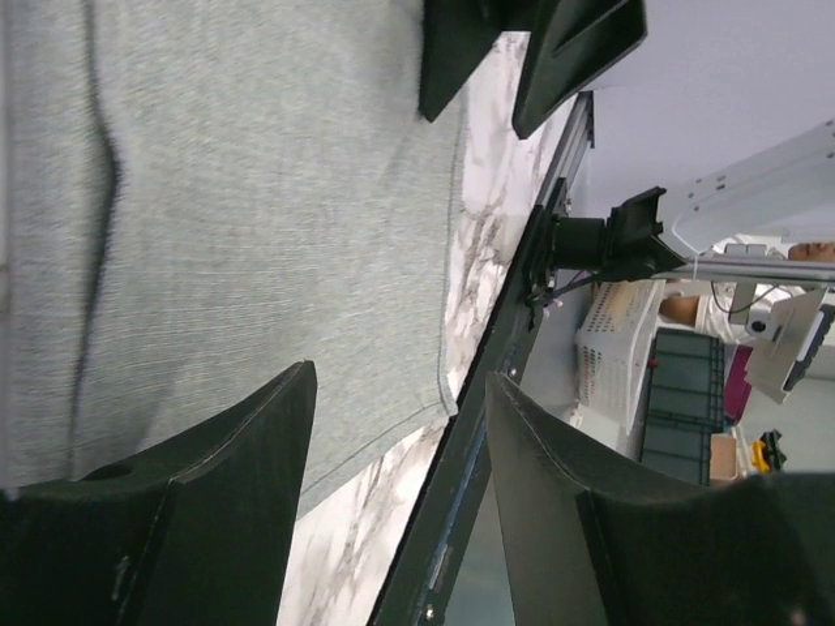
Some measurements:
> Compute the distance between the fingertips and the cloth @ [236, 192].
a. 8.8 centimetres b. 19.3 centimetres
a
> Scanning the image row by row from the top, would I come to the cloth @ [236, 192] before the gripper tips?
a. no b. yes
b
